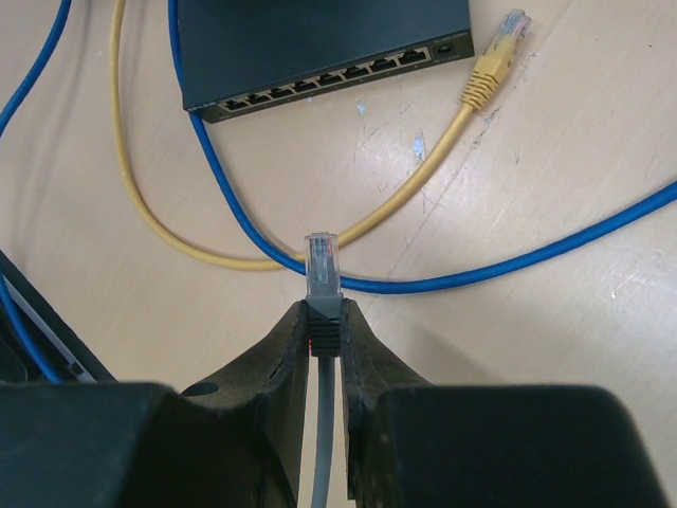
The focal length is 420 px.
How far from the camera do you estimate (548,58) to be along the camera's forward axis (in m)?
0.19

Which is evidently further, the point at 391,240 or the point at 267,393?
the point at 391,240

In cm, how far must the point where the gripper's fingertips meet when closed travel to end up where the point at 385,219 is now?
7.9

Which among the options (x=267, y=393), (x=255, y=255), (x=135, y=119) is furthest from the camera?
(x=135, y=119)

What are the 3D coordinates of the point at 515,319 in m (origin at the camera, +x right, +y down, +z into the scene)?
(0.079, 0.028, 0.188)

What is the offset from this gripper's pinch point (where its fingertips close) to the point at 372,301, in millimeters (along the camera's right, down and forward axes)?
(22, 3, 64)

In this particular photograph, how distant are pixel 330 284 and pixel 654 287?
0.13 m

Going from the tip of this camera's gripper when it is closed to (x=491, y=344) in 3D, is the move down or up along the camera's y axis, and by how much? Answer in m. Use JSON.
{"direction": "down", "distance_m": 0.021}

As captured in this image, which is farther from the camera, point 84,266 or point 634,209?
point 84,266

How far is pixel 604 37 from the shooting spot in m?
0.18

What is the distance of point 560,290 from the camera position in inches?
7.14

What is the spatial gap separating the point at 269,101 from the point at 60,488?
22.8cm

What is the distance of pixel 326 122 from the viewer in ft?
0.74

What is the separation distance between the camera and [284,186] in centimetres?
23.6

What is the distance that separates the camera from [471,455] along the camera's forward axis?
0.101 feet

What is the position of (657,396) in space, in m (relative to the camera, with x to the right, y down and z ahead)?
(0.128, 0.056, 0.167)

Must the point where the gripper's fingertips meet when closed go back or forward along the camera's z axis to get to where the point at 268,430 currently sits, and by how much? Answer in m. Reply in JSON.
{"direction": "back", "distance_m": 0.087}

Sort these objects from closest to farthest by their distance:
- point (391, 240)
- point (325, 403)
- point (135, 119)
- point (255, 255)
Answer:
point (325, 403) → point (391, 240) → point (255, 255) → point (135, 119)

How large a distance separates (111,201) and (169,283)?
7.8 cm

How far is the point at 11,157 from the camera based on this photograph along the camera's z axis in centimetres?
33.3

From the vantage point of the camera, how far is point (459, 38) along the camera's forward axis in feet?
0.60

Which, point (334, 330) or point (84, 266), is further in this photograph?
point (84, 266)

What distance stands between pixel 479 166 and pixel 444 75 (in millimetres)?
49

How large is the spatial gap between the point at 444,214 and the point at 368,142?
0.181 feet

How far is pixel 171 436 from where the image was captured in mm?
37

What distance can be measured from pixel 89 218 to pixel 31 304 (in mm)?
89

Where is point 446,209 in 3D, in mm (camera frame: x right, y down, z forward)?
(51, -23, 201)
